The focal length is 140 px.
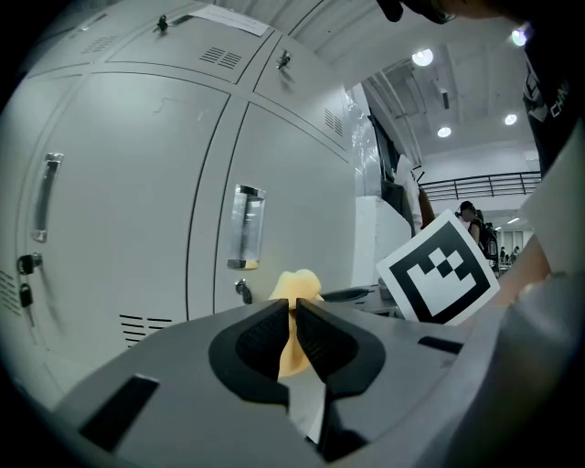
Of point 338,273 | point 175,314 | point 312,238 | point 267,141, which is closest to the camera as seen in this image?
point 175,314

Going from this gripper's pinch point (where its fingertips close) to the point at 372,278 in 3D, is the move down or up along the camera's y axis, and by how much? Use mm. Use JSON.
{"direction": "down", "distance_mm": 52}

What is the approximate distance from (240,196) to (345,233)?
0.232 m

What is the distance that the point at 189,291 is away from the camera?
0.130 m

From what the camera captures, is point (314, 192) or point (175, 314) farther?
point (314, 192)

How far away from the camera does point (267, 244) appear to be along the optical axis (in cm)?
18.8

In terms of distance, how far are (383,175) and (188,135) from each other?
3.179m

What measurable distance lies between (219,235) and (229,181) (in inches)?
2.66

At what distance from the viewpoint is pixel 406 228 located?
0.475 m

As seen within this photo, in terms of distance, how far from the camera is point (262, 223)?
18.5 centimetres

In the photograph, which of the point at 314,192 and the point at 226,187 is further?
the point at 314,192

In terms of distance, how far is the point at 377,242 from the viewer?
0.281 metres

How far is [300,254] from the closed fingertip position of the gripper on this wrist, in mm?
113

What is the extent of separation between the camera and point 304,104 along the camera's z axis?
0.238m

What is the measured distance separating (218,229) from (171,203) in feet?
0.198

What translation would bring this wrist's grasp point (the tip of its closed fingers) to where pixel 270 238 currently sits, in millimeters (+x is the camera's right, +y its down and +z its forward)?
(-38, -44, 81)

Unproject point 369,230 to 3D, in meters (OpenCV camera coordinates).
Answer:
(0.178, -0.002, 0.291)

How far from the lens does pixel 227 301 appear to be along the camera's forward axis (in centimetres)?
15.5

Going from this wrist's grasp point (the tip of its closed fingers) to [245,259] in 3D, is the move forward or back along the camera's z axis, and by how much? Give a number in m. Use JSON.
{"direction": "forward", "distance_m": 0.060}

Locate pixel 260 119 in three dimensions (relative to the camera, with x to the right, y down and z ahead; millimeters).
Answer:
(-48, -177, 180)

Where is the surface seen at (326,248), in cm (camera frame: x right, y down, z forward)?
(6.7, 3.2, 25.9)

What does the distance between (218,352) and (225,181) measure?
0.550 feet

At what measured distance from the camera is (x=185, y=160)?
126 millimetres

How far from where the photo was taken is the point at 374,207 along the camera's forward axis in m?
0.286

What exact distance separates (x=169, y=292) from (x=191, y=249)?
0.188 feet

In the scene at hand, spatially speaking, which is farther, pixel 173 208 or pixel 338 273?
pixel 338 273

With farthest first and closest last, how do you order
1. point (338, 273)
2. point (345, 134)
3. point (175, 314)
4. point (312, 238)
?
point (345, 134)
point (338, 273)
point (312, 238)
point (175, 314)
